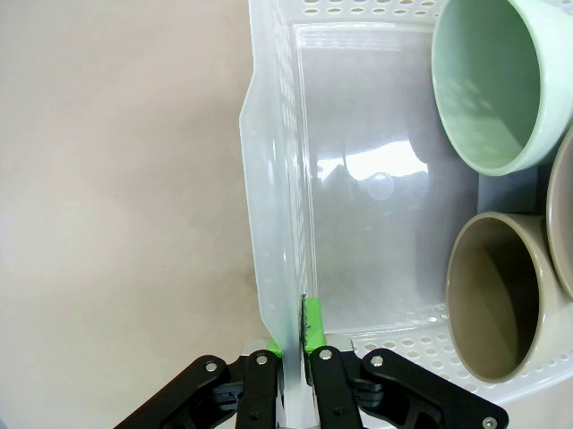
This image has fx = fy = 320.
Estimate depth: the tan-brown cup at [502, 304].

Its depth is about 0.157 m.

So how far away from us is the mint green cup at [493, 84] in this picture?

It's 0.125 m away.

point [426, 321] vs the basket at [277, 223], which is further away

Point [426, 321], I'd say.

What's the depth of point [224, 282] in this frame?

About 0.190 m.

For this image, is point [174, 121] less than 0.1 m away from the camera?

nope

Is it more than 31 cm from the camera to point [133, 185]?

nope

